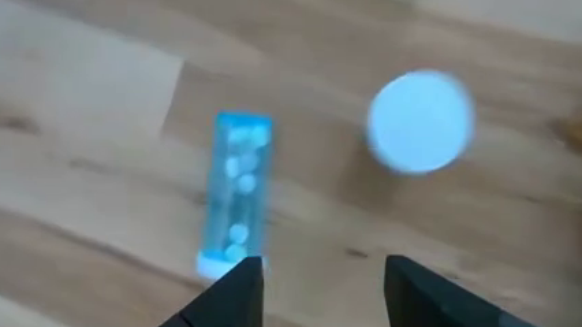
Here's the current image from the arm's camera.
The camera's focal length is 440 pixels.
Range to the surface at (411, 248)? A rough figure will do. 18 cm.
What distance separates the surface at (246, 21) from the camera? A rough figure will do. 19 cm.
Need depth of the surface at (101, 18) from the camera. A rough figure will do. 19 cm.
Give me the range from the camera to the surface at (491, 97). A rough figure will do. 17 cm.
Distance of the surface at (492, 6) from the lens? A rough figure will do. 17 cm.
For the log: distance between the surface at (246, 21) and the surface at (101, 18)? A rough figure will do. 6 cm.
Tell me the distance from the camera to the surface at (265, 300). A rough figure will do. 19 cm.
